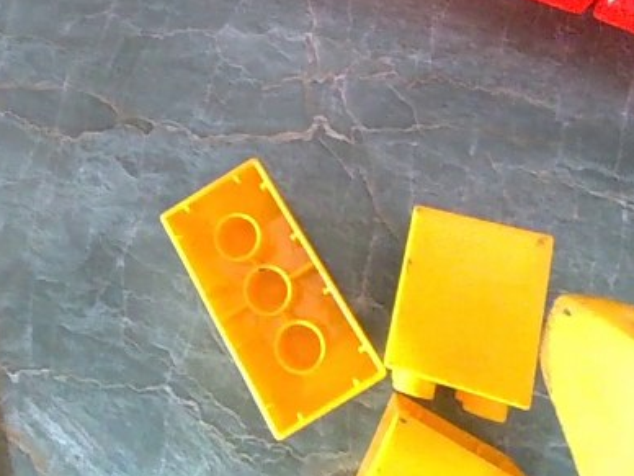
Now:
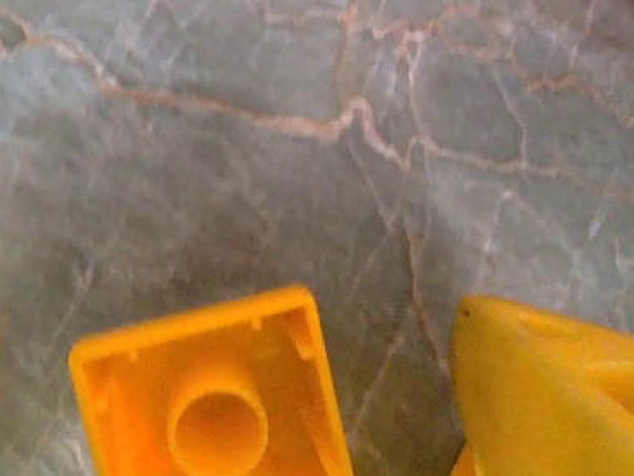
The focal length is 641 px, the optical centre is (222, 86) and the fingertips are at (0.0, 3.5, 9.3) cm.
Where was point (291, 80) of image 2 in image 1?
[282, 114]
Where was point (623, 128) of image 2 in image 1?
[471, 92]
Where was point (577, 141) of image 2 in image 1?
[446, 106]
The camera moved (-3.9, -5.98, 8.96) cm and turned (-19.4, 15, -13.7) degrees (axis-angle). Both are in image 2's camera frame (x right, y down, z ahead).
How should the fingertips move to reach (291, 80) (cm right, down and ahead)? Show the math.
Same point in image 1: (282, 114)
Lens distortion: small
With the camera's turn undone = (282, 114) rotated by (19.4, -15, 13.7) degrees = (130, -115)
Disparity in y = -115 − 80 = -195 px
Pixels from centre = -115 − 86 = -201 px
Depth = (focal length × move down − pixels from centre × move ahead) / disparity = (641 × (-5.98) − (-201) × 8.96) / (-195) = (-3833.18 − (-1800.96)) / (-195) = -2032.22 / (-195) = 10.4 cm
Right of the camera = (x − centre x) × depth / focal length = (291 − 222) × 10.4 / 641 = 1.1 cm
Down from the camera = (y − centre y) × depth / focal length = (80 − 86) × 10.4 / 641 = -0.1 cm
Offset = (right, down, depth) − fingertips = (1.1, -0.1, 10.4) − (0.0, 3.5, 9.3) = (1.1, -3.6, 1.1) cm
Would closing now pinch that exact spot? no
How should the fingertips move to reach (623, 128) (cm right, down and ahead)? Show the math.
Same point in image 1: (471, 92)
Lens distortion: small
With the camera's turn undone = (471, 92) rotated by (19.4, -15, 13.7) degrees = (316, -86)
Disparity in x = 316 − 623 = -307 px
Pixels from centre = 316 − 222 = 94 px
Depth = (focal length × move right − pixels from centre × move ahead) / disparity = (641 × (-3.9) − 94 × 8.96) / (-307) = (-2499.9 − 842.24) / (-307) = -3342.14 / (-307) = 10.9 cm
Right of the camera = (x − centre x) × depth / focal length = (623 − 222) × 10.9 / 641 = 6.8 cm
Down from the camera = (y − centre y) × depth / focal length = (128 − 86) × 10.9 / 641 = 0.7 cm
Offset = (right, down, depth) − fingertips = (6.8, 0.7, 10.9) − (0.0, 3.5, 9.3) = (6.8, -2.8, 1.6) cm
Would closing now pinch that exact spot? no
